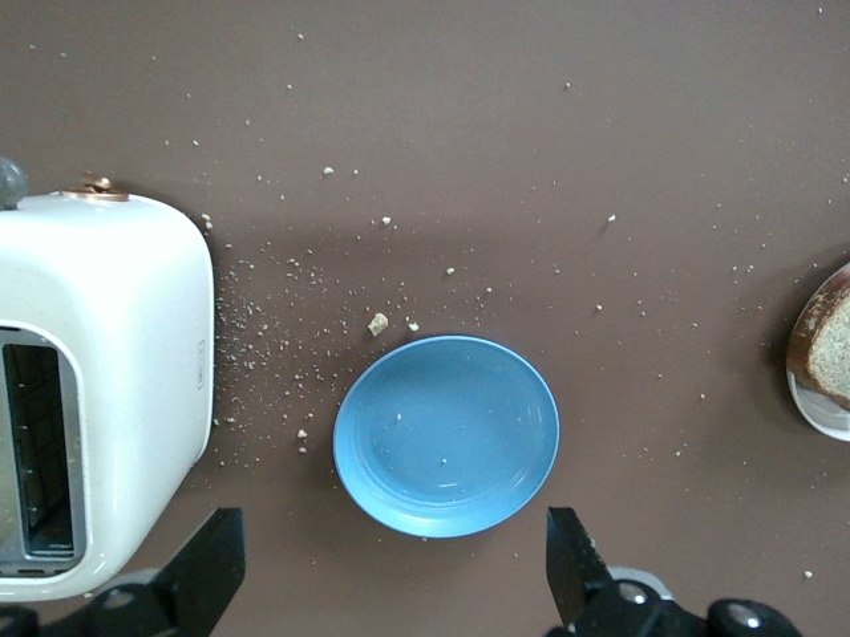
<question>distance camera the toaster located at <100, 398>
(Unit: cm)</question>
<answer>Close to 26.3 centimetres.</answer>
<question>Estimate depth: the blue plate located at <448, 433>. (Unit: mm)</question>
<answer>About 465 millimetres from the camera.</answer>
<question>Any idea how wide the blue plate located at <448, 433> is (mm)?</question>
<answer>197 millimetres</answer>
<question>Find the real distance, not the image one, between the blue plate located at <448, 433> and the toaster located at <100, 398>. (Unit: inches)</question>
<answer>About 11.1 inches.</answer>
